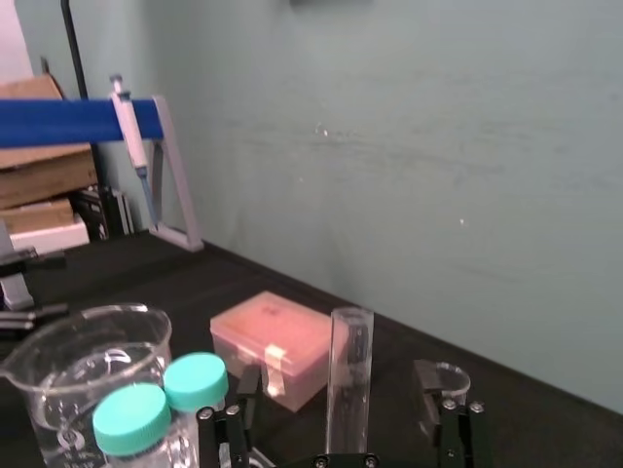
Camera distance of the test tube at pixel (349, 375)? Use inches. Round it. Digits only.
=> 6
how much farther is the spot at (398, 158) compared to the spot at (51, 441)
Use inches. Round it. Digits only.
=> 20
Which is the more distant of the spot at (269, 417) and the spot at (399, 230)?
=> spot at (399, 230)
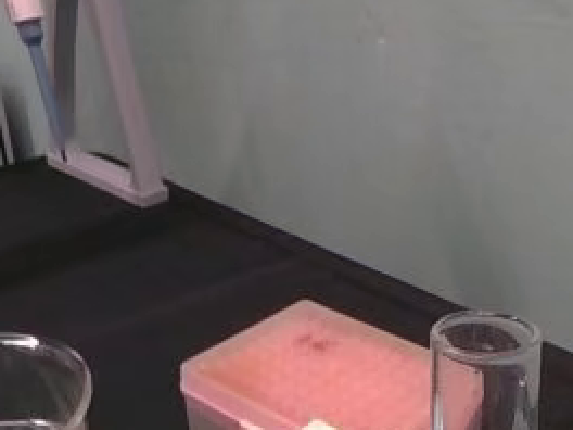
Camera distance of the spot at (406, 140)? Use inches. Round it. Digits only.
=> 37
how much farther is the spot at (272, 159) compared to the spot at (18, 320)
Use inches. Round it. Digits only.
=> 22
Which is the more distant of the spot at (478, 57) and the spot at (365, 344)?
=> spot at (478, 57)
